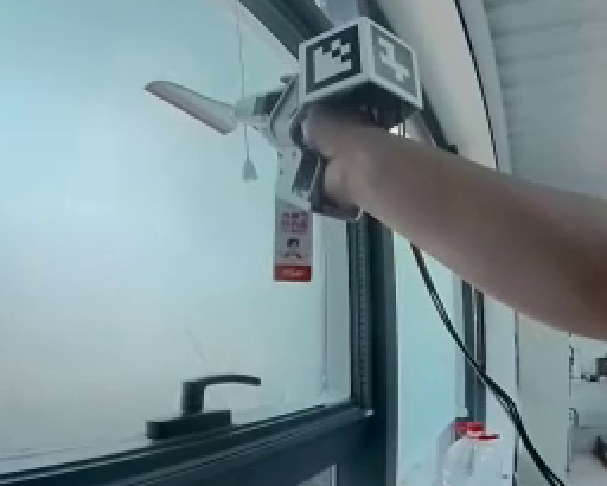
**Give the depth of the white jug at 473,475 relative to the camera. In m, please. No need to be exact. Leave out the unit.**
1.2

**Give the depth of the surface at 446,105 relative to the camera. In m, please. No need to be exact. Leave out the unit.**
2.2

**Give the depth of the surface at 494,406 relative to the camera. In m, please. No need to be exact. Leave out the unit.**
2.8

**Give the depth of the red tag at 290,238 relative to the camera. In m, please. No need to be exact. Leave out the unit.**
0.4

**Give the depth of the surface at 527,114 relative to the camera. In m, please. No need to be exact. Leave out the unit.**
2.6

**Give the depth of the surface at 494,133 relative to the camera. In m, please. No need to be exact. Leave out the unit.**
2.6

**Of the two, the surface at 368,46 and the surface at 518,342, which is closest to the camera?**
surface at 368,46

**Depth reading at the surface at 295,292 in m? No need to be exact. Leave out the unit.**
0.6

